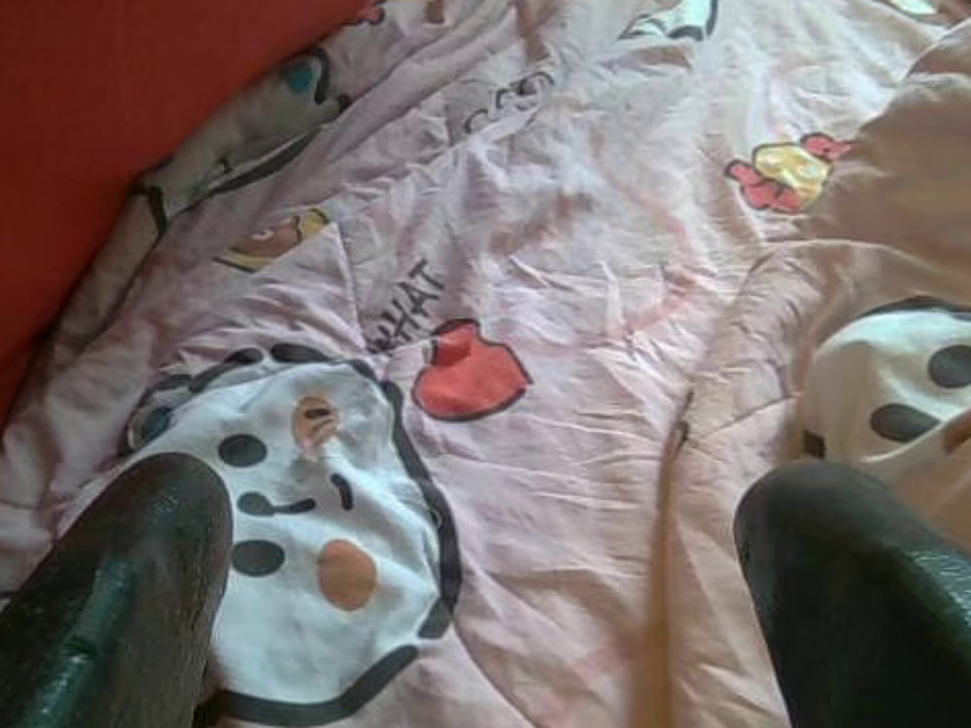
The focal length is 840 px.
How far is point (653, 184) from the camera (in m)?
0.51
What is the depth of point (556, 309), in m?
0.44
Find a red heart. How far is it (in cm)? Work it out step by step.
Position in the image: (468, 373)
Opposite edges: (432, 356), (507, 407)
Apparent size = √((507 − 432)² + (407 − 356)²) = 91 px
True size ≈ 4.6 cm
Depth = focal length × true size / apparent size = 840 × 4.6 / 91 = 42.5 cm
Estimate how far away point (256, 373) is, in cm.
39.9
